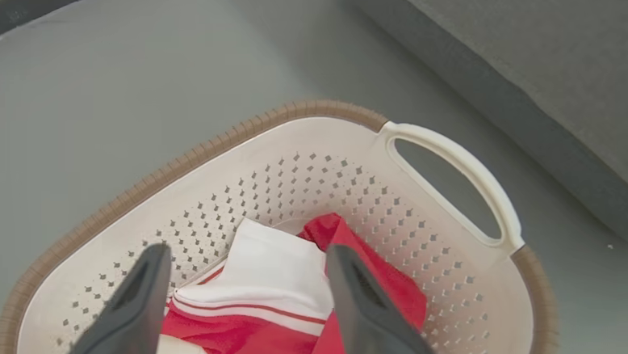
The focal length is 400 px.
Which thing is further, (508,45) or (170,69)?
(170,69)

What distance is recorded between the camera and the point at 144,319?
75 mm

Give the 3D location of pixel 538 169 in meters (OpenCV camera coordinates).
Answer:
(0.273, -0.008, 0.521)

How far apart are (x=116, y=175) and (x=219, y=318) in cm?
22.2

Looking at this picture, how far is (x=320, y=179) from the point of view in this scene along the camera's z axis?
1.165ft

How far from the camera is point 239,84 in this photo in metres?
0.531

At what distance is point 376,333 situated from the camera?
0.237 ft

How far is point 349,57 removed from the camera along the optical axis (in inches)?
22.80

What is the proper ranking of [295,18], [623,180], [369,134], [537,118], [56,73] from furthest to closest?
[295,18] → [56,73] → [537,118] → [623,180] → [369,134]

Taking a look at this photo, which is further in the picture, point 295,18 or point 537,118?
point 295,18

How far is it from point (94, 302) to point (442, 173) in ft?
1.332

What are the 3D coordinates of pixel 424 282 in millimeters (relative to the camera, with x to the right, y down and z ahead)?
(92, 88, 334)

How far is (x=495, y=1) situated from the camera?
371 mm

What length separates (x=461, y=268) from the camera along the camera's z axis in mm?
297

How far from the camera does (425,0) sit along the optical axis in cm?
42.7

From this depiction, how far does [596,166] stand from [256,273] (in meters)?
0.311

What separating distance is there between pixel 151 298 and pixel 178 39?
552 mm

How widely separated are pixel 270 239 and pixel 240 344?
0.100 metres

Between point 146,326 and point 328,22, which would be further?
point 328,22

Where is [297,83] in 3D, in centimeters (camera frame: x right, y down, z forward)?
(-2.4, -12.3, 54.4)

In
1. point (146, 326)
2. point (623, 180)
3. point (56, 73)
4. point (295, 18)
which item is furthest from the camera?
point (295, 18)

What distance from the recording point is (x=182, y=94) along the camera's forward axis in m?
0.510
